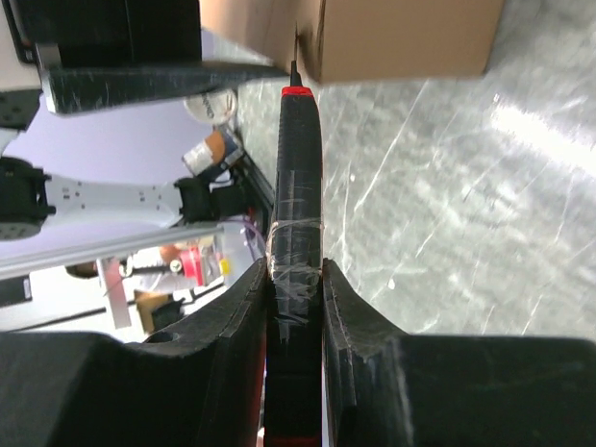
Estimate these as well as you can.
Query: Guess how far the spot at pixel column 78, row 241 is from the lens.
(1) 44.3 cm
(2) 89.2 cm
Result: 2
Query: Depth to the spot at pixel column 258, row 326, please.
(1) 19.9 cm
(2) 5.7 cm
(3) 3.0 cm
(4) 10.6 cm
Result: 4
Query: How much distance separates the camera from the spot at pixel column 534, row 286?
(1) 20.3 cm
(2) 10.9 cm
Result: 1
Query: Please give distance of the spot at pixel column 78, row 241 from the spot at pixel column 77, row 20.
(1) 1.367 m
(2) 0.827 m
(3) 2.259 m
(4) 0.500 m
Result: 2
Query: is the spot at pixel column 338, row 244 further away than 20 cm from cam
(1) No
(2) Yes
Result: 2
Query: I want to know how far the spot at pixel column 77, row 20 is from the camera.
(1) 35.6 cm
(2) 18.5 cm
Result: 2
